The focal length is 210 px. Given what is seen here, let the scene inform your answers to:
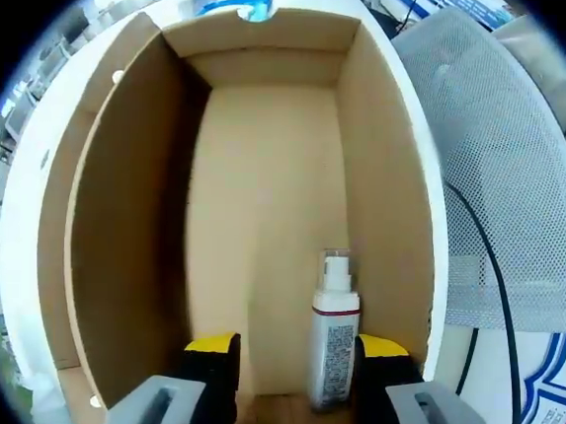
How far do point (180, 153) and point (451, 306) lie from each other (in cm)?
29.4

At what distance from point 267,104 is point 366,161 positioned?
112 mm

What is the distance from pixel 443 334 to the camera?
135 millimetres

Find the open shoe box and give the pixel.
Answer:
(120, 231)

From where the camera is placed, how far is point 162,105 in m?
0.13

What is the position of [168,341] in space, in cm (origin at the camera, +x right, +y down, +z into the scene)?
(-9.1, 9.5, 11.9)

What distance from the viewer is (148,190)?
124 mm

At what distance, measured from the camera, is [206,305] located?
13.7 centimetres

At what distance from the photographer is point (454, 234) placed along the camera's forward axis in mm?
163

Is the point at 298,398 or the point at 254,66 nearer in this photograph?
the point at 298,398

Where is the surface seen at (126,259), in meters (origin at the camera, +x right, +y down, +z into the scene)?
(-0.096, 0.025, 0.098)

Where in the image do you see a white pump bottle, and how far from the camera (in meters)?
(334, 327), 0.109 meters

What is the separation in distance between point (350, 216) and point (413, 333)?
9.8 cm

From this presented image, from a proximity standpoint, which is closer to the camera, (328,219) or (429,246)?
(429,246)

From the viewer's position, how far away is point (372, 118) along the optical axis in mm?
107

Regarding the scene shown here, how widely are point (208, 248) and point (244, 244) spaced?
28 millimetres

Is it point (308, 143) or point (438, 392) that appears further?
point (308, 143)

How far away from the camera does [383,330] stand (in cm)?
8.7

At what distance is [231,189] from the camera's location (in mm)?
156
